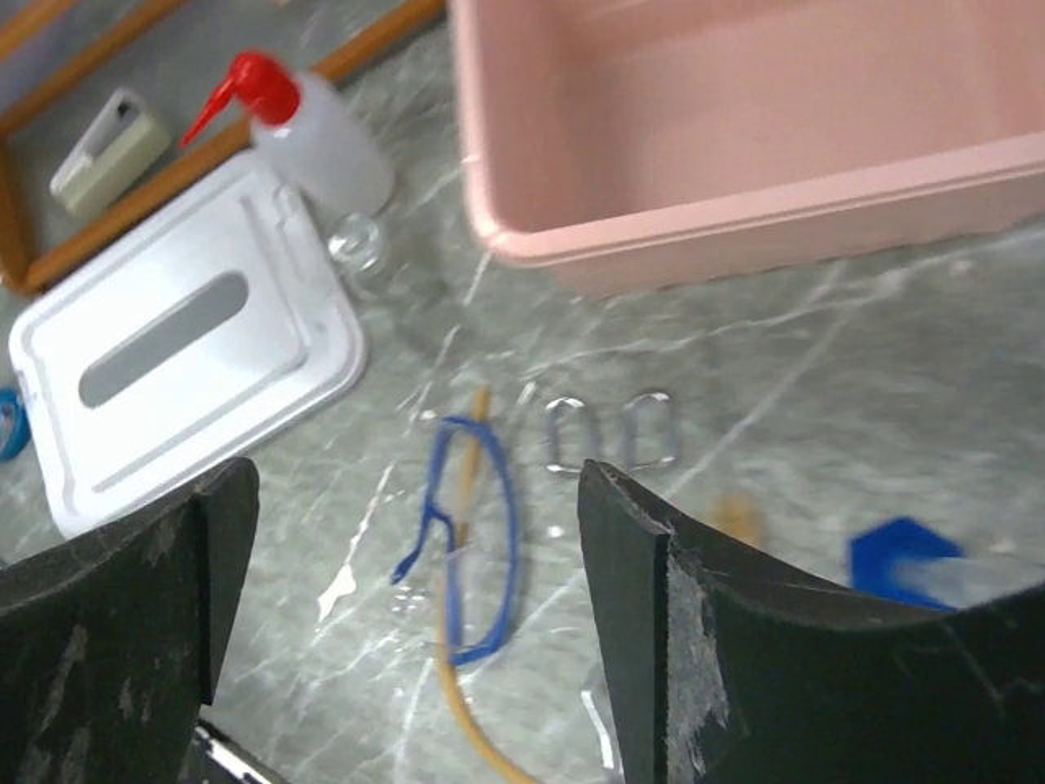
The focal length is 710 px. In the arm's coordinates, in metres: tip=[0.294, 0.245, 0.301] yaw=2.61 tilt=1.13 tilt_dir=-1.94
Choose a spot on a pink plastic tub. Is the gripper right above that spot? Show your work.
Pink plastic tub: at (707, 138)
Where the gripper would land: (601, 527)
Offset right in the picture ≈ 0.079 m
Offset up in the picture ≈ 0.237 m
Picture right, in the arm's axes = (cos(yaw), sin(yaw)) = (cos(2.61), sin(2.61)) = (-0.862, 0.507)
Picture up, in the arm's axes = (-sin(yaw), cos(yaw)) = (-0.507, -0.862)
Move = offset right × picture right + offset up × picture up = 0.079 × (-0.862, 0.507) + 0.237 × (-0.507, -0.862) = (-0.188, -0.164) m
Target = tip + move = (0.294, 0.245) + (-0.188, -0.164) = (0.106, 0.081) m
Length of the move = √((-0.188)² + (-0.164)²) = 0.249 m
Lined up (within 0.02 m)? 0.249 ≥ 0.02, so no
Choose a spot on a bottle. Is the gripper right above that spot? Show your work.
Bottle: at (312, 142)
Where the gripper would land: (601, 527)
Offset right in the picture ≈ -0.148 m
Offset up in the picture ≈ 0.228 m
Picture right, in the arm's axes = (cos(yaw), sin(yaw)) = (cos(2.61), sin(2.61)) = (-0.862, 0.507)
Picture up, in the arm's axes = (-sin(yaw), cos(yaw)) = (-0.507, -0.862)
Move = offset right × picture right + offset up × picture up = -0.148 × (-0.862, 0.507) + 0.228 × (-0.507, -0.862) = (0.012, -0.272) m
Target = tip + move = (0.294, 0.245) + (0.012, -0.272) = (0.306, -0.027) m
Length of the move = √(0.012² + (-0.272)²) = 0.272 m
Lined up (within 0.02 m)? 0.272 ≥ 0.02, so no
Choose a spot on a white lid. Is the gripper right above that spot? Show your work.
White lid: at (193, 342)
Where the gripper would land: (601, 527)
Offset right in the picture ≈ -0.292 m
Offset up in the picture ≈ 0.139 m
Picture right, in the arm's axes = (cos(yaw), sin(yaw)) = (cos(2.61), sin(2.61)) = (-0.862, 0.507)
Picture up, in the arm's axes = (-sin(yaw), cos(yaw)) = (-0.507, -0.862)
Move = offset right × picture right + offset up × picture up = -0.292 × (-0.862, 0.507) + 0.139 × (-0.507, -0.862) = (0.181, -0.268) m
Target = tip + move = (0.294, 0.245) + (0.181, -0.268) = (0.475, -0.023) m
Length of the move = √(0.181² + (-0.268)²) = 0.323 m
Lined up (within 0.02 m)? 0.323 ≥ 0.02, so no
